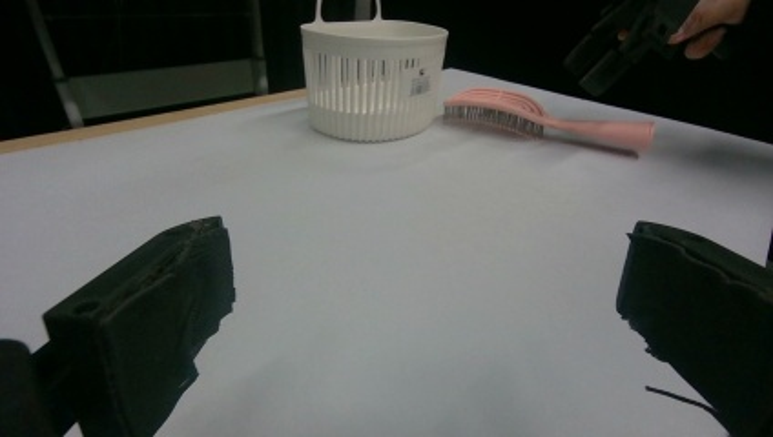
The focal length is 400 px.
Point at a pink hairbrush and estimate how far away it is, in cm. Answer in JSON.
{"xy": [504, 110], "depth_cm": 44.9}
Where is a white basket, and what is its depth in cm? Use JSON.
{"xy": [371, 59], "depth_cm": 36.0}
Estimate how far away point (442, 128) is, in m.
0.464
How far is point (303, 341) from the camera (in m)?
0.192
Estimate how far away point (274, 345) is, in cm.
18.9
